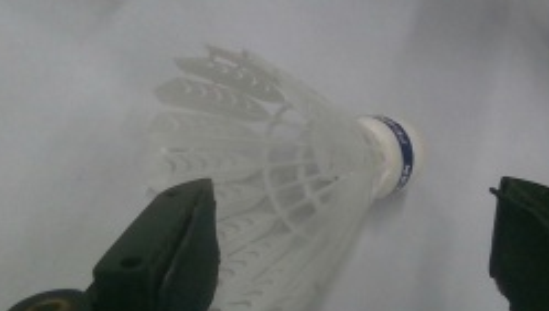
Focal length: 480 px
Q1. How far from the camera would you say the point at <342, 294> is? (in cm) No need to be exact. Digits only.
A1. 14

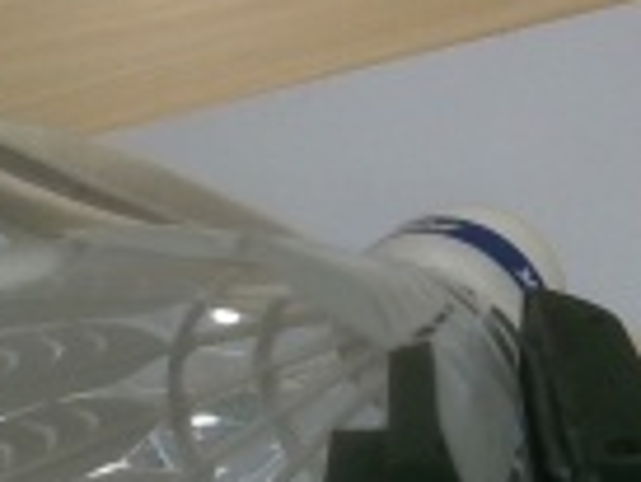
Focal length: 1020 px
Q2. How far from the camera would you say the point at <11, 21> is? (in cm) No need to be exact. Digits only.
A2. 40

